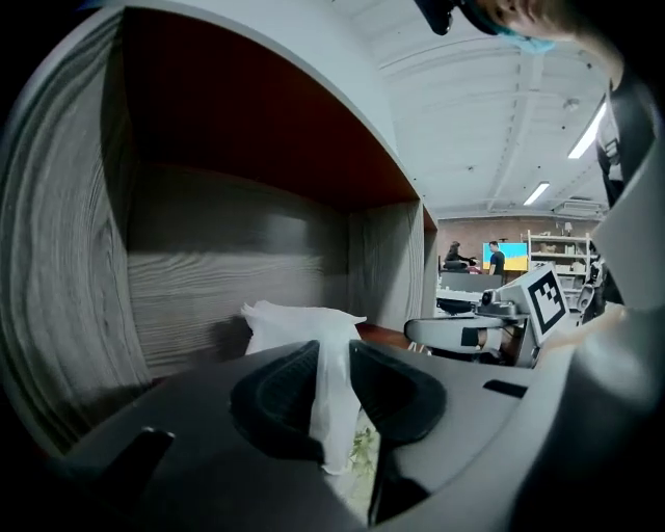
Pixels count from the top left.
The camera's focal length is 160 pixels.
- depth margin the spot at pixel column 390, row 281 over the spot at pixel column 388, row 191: 5.3 cm
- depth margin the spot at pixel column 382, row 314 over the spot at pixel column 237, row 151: 14.8 cm
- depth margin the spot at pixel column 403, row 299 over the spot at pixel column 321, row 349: 12.4 cm
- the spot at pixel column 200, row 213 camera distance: 11.5 cm
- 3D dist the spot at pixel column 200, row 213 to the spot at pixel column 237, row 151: 6.6 cm
